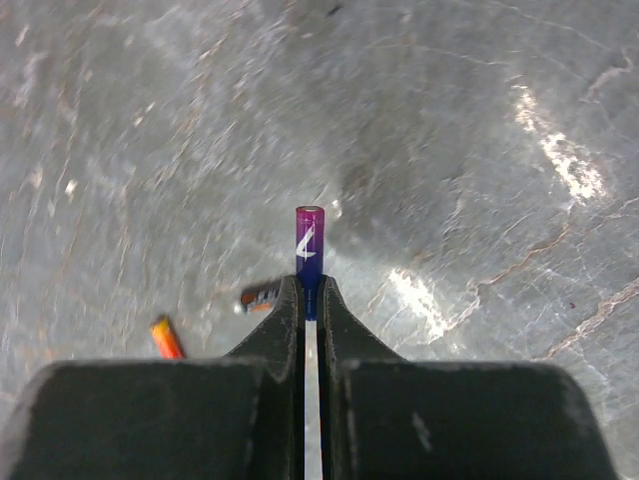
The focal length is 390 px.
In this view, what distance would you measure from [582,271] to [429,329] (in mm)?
64

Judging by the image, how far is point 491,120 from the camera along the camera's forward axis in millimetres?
141

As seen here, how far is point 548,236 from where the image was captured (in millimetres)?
148

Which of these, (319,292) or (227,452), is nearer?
(227,452)

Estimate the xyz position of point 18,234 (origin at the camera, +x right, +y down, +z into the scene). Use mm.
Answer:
(-187, -4, 242)

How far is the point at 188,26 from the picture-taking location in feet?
0.538

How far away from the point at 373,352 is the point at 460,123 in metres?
0.100

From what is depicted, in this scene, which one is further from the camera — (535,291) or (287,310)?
(535,291)

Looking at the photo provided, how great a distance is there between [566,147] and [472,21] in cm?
5.5

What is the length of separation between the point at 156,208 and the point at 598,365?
21.4 centimetres

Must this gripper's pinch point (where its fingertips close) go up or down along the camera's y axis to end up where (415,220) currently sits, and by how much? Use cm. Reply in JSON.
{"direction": "up", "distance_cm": 2.6}

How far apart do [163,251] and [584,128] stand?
19.6 centimetres

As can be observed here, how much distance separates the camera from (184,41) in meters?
0.167

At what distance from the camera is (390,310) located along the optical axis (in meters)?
0.179

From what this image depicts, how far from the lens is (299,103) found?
0.160m

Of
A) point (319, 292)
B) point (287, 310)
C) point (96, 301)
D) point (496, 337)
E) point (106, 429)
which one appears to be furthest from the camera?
point (96, 301)

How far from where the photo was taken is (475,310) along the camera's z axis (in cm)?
16.6

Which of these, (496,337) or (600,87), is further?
(496,337)

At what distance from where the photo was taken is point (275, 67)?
159mm

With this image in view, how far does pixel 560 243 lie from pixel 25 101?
26.5 cm

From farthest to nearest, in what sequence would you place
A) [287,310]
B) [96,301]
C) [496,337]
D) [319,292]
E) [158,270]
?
[96,301] > [158,270] > [496,337] > [319,292] > [287,310]

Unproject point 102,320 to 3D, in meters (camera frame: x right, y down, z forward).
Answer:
(-0.136, 0.050, 0.244)

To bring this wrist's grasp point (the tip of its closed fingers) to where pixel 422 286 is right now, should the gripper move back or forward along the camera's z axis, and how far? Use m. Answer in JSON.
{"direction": "forward", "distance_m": 0.021}

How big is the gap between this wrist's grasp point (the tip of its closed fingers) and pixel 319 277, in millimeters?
7

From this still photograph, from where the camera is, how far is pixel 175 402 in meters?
0.032

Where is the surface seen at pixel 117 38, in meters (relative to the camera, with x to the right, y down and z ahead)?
(-0.092, -0.092, 0.176)

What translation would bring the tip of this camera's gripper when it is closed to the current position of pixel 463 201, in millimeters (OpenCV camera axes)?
(60, -34, 4)
